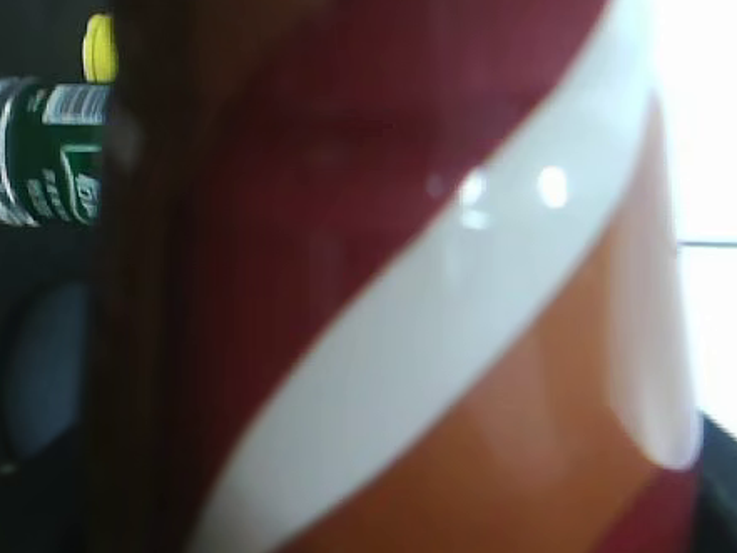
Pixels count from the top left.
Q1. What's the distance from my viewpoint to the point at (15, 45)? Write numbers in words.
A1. eleven inches

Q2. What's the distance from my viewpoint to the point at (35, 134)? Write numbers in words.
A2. ten inches

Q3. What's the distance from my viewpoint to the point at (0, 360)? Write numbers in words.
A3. ten inches

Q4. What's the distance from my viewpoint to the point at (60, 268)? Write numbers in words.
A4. twelve inches

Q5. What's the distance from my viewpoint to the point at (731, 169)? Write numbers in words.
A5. nineteen inches

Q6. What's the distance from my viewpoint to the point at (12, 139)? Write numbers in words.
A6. ten inches

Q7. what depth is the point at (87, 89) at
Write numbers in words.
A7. ten inches

